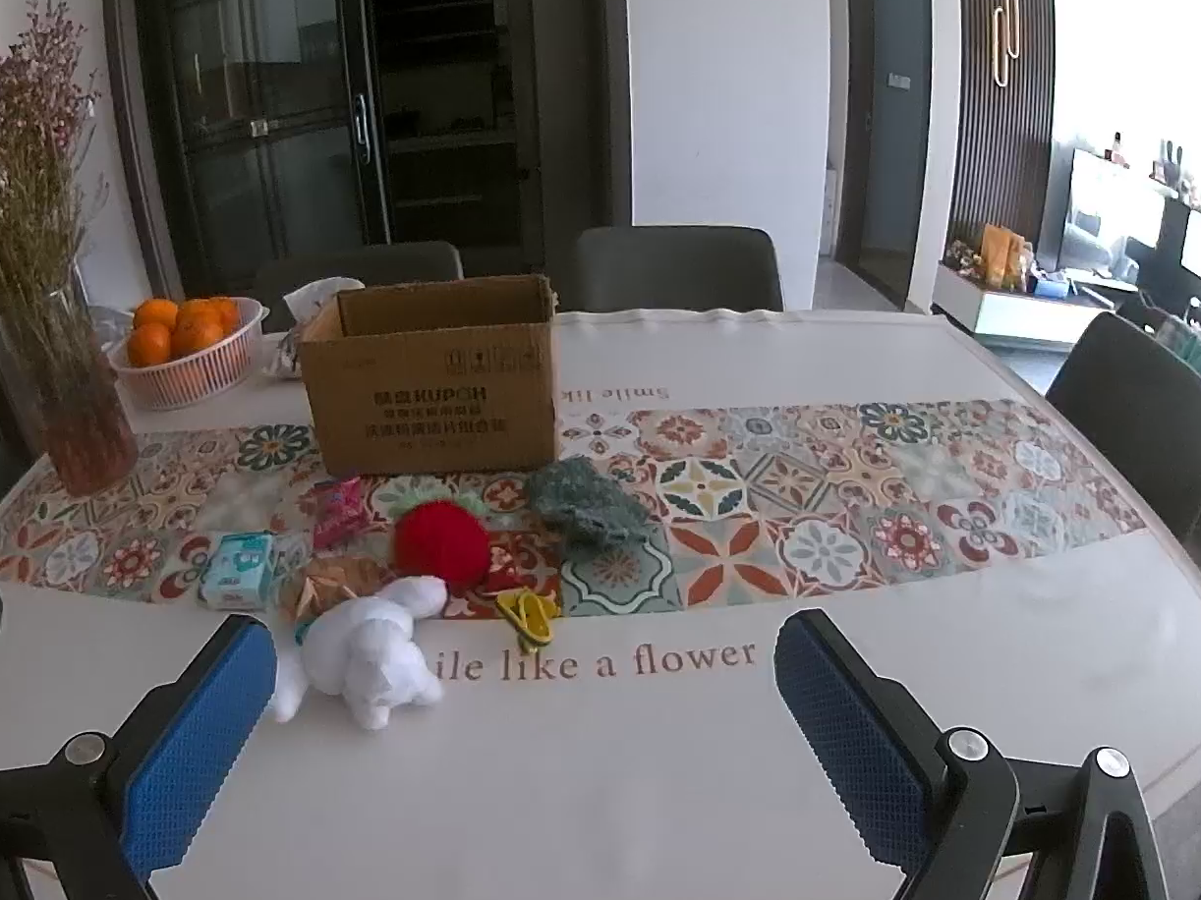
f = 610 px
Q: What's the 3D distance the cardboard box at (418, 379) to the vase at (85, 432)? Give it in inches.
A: roughly 16.9 inches
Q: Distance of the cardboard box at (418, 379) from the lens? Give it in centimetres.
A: roughly 53.8 centimetres
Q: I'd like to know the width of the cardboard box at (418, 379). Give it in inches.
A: roughly 9.1 inches
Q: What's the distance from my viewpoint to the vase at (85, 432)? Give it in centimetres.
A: roughly 58.1 centimetres
